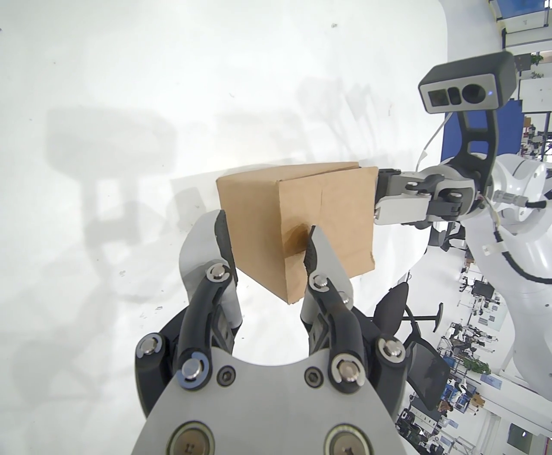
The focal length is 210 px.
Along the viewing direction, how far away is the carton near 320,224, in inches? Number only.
5.3
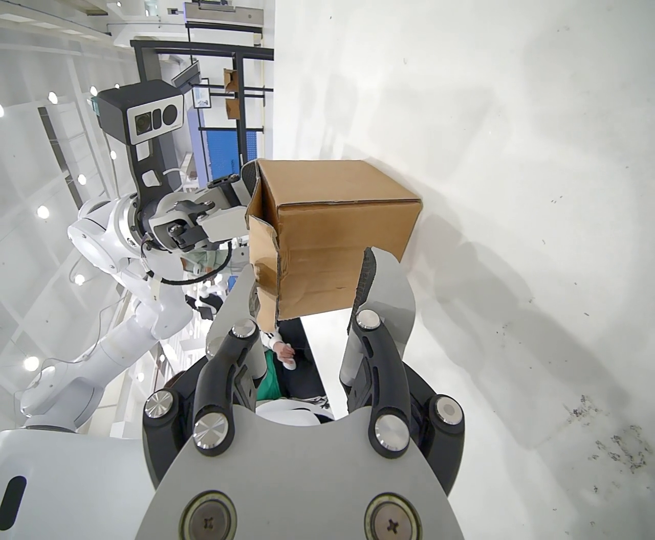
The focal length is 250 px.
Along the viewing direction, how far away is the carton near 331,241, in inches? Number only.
5.1
